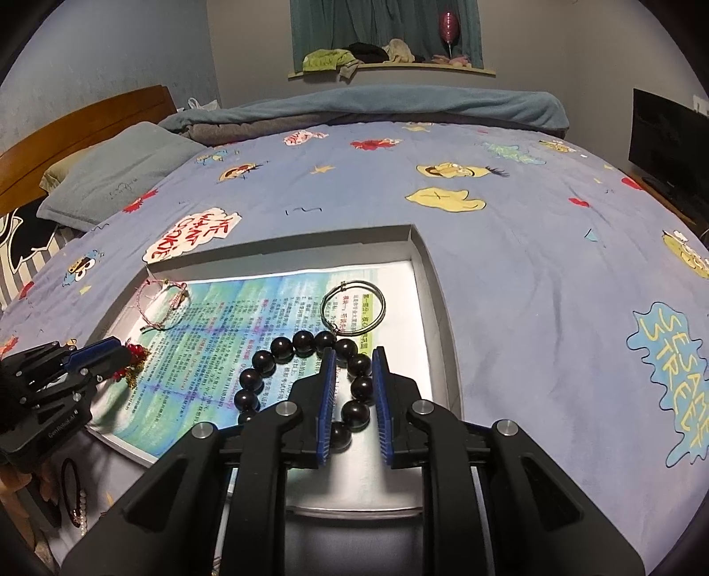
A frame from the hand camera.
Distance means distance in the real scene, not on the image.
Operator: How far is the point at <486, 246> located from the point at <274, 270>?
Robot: About 0.198 m
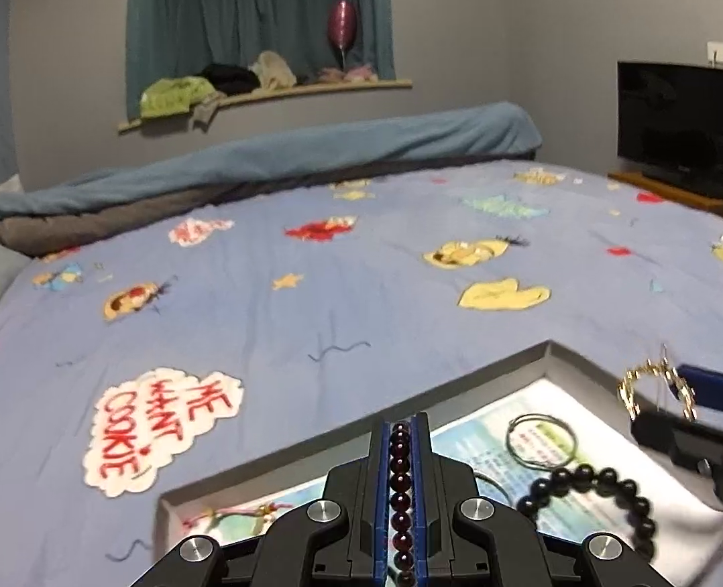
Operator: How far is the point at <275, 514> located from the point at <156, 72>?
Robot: About 2.429 m
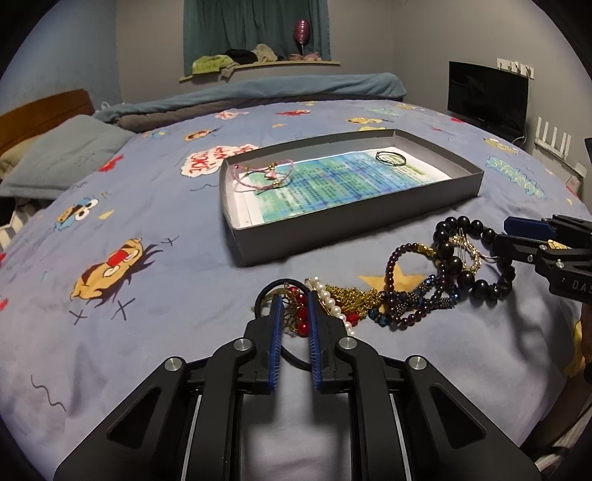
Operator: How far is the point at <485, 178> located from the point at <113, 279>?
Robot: About 0.499 m
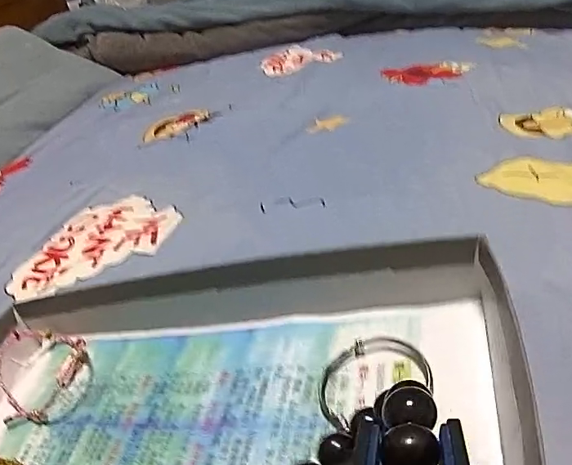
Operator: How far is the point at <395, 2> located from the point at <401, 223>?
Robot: About 0.843 m
